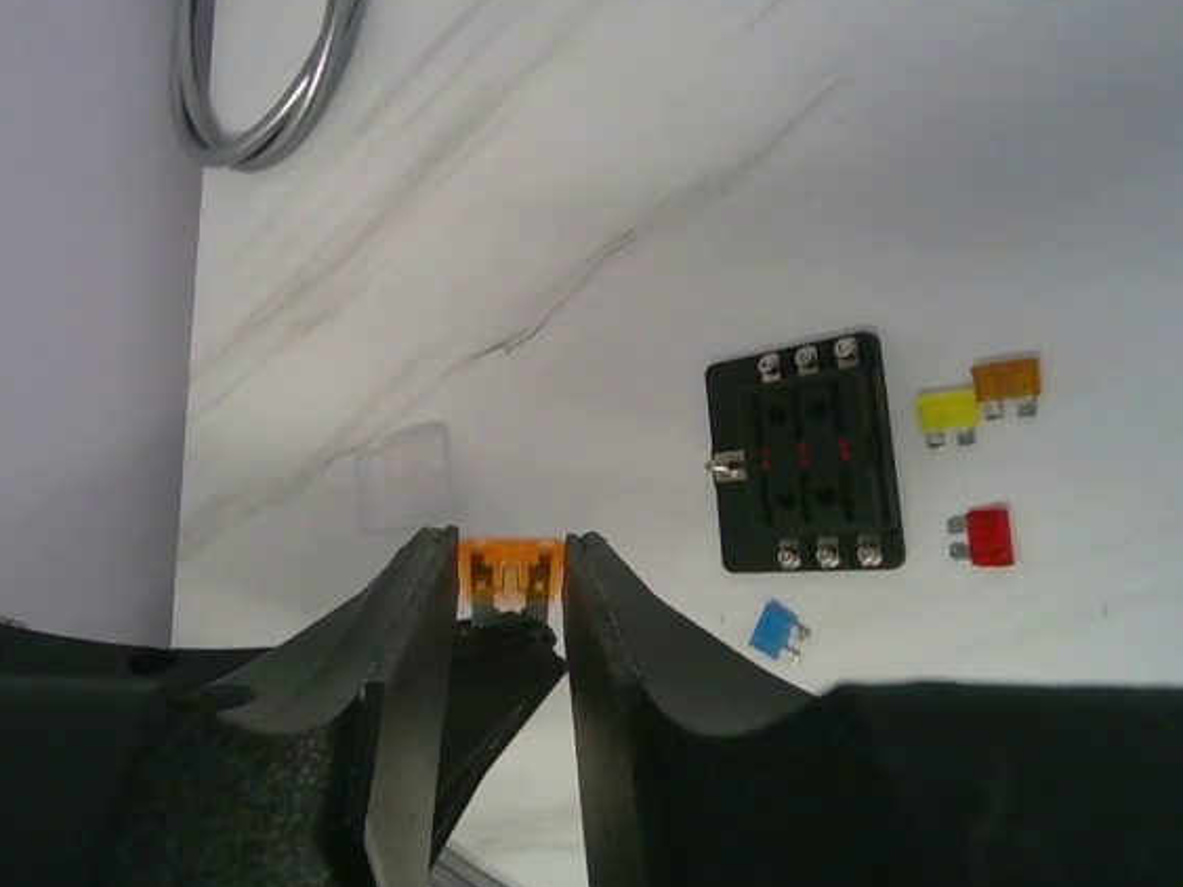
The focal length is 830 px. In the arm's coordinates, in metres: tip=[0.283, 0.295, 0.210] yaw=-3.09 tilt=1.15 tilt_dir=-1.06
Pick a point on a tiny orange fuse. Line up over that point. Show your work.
Tiny orange fuse: pixel (507, 574)
Where the gripper would land: (497, 548)
Offset right in the image ≈ 0.001 m
Offset up in the image ≈ -0.005 m
Image right, in the arm's axes = (cos(yaw), sin(yaw)) = (cos(-3.09), sin(-3.09)) = (-0.999, -0.052)
Image up, in the arm's axes = (-sin(yaw), cos(yaw)) = (0.052, -0.999)
Move = offset right × image right + offset up × image up = 0.001 × (-0.999, -0.052) + (-0.005) × (0.052, -0.999) = (-0.001, 0.005) m
New position = tip + move = (0.283, 0.295) + (-0.001, 0.005) = (0.282, 0.300) m
Length of the move = √((-0.001)² + 0.005²) = 0.005 m
Already lined up (within 0.02 m)? 0.005 < 0.02, so yes
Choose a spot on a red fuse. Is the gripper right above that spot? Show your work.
Red fuse: pixel (984, 537)
Where the gripper would land: (497, 548)
Offset right in the image ≈ 0.026 m
Offset up in the image ≈ -0.001 m
Image right, in the arm's axes = (cos(yaw), sin(yaw)) = (cos(-3.09), sin(-3.09)) = (-0.999, -0.052)
Image up, in the arm's axes = (-sin(yaw), cos(yaw)) = (0.052, -0.999)
Move = offset right × image right + offset up × image up = 0.026 × (-0.999, -0.052) + (-0.001) × (0.052, -0.999) = (-0.026, 0.000) m
New position = tip + move = (0.283, 0.295) + (-0.026, 0.000) = (0.257, 0.295) m
Length of the move = √((-0.026)² + 0.000²) = 0.026 m
Lined up (within 0.02 m)? 0.026 ≥ 0.02, so no
